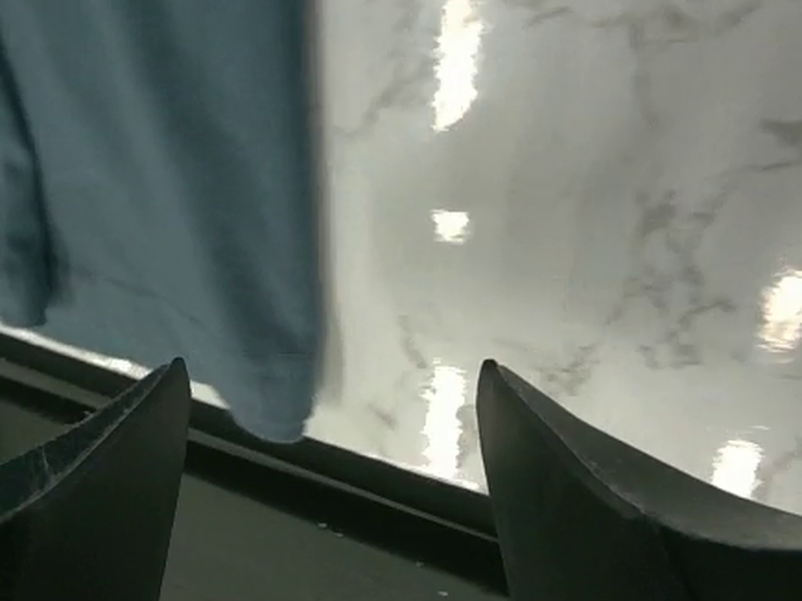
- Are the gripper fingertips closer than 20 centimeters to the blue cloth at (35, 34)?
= Yes
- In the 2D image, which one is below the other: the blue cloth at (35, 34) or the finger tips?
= The finger tips
